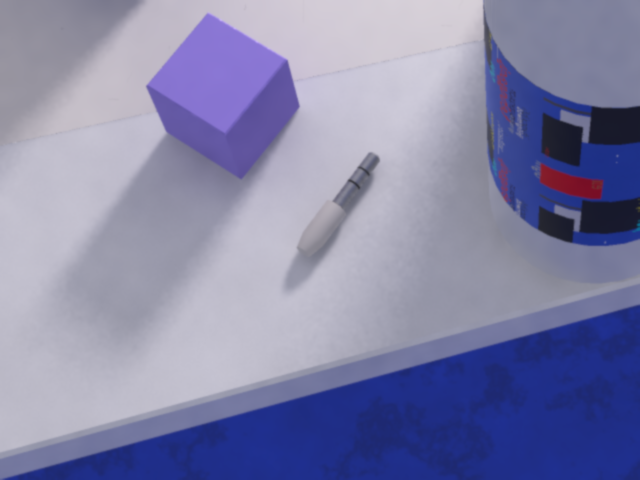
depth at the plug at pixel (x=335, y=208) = 0.66 m
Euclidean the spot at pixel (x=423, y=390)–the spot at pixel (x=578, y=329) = 0.17 m
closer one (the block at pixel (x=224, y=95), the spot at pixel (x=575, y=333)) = the block at pixel (x=224, y=95)
